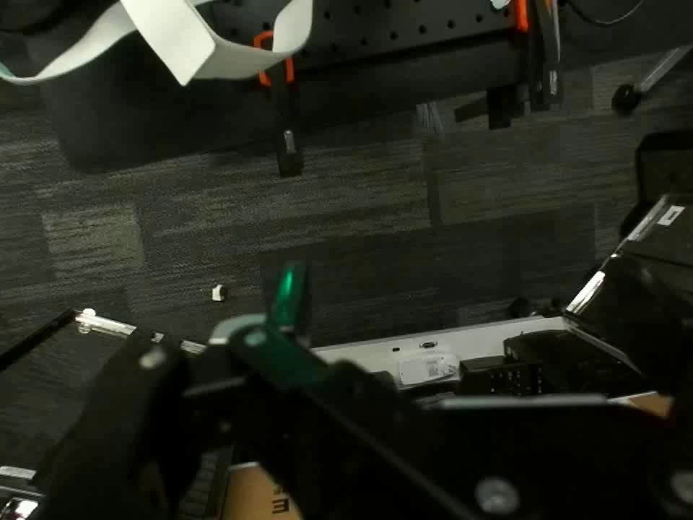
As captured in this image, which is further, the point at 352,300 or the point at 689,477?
the point at 352,300

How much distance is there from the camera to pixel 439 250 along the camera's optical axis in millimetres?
1582

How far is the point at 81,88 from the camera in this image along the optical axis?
0.456 metres

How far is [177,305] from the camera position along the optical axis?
1.565 m

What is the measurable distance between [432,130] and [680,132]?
0.739 metres

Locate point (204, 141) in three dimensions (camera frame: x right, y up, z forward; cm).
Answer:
(-12.6, 10.6, 48.0)

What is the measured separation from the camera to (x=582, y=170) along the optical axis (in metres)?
1.583

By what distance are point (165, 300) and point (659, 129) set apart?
5.208 feet

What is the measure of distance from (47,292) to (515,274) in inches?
53.73

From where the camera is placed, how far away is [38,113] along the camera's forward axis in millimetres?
1469

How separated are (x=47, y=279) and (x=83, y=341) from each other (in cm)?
56.1

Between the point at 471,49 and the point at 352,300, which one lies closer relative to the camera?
the point at 471,49

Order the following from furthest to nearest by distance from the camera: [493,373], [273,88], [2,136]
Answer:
1. [2,136]
2. [493,373]
3. [273,88]

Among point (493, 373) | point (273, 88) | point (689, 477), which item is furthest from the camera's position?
point (493, 373)

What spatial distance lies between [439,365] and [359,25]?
96.4cm

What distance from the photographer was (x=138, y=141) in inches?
18.59

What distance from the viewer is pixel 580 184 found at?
158.9 centimetres

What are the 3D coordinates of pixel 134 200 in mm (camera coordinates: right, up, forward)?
(-594, 168, 1526)

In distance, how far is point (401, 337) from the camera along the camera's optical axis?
1428 mm

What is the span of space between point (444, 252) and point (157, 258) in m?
0.839

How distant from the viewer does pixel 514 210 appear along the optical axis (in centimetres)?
158.2

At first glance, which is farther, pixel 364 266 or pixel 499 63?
pixel 364 266

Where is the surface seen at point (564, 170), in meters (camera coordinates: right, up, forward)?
(0.672, 0.274, 1.578)
